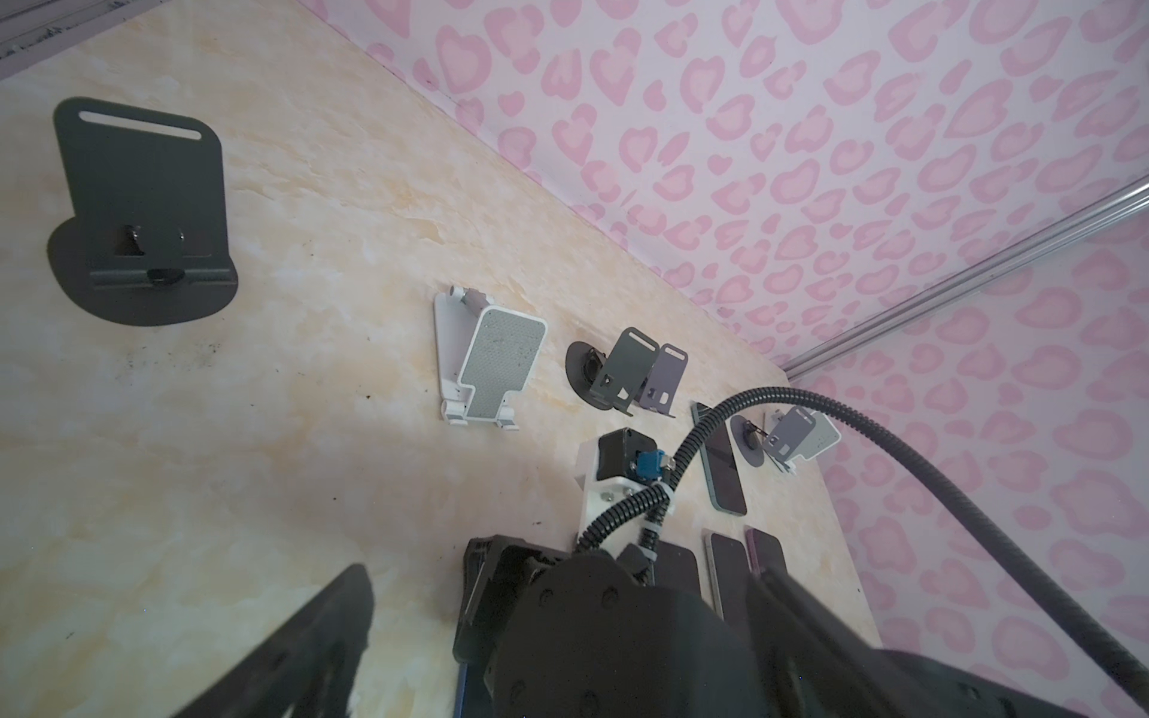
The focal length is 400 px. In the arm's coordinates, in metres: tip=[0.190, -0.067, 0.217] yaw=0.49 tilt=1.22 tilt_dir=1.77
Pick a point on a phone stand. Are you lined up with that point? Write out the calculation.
Phone stand: pixel (137, 258)
Where the gripper would land, going straight down: (320, 652)
Gap right in the picture ≈ -0.153 m
Gap up in the picture ≈ 0.157 m
Picture right, in the arm's axes = (cos(yaw), sin(yaw)) = (cos(0.49), sin(0.49)) = (0.882, 0.471)
Picture up, in the arm's axes = (-sin(yaw), cos(yaw)) = (-0.471, 0.882)
Move = gap right × picture right + gap up × picture up = -0.153 × (0.882, 0.471) + 0.157 × (-0.471, 0.882) = (-0.209, 0.066) m
New position = tip + move = (0.190, -0.067) + (-0.209, 0.066) = (-0.019, -0.001) m
Distance to move = √((-0.209)² + 0.066²) = 0.219 m
Lined up (within 0.02 m)? 0.219 ≥ 0.02, so no
